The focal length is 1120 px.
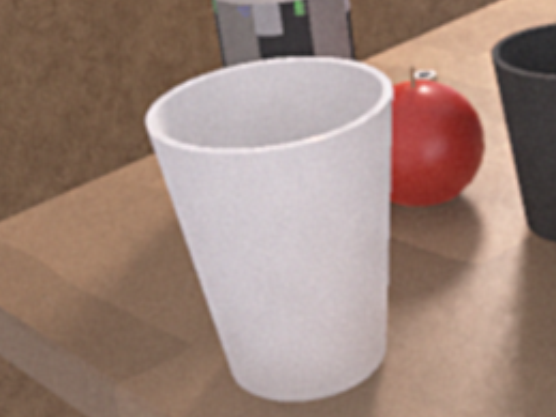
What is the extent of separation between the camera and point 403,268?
48.2 centimetres

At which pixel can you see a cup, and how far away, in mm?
[285, 214], 366 mm

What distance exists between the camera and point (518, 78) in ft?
1.46

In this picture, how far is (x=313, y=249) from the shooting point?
1.230ft

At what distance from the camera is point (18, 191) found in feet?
2.95

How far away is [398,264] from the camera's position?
485 millimetres

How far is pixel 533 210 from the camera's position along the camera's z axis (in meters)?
0.48

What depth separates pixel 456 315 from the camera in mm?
443
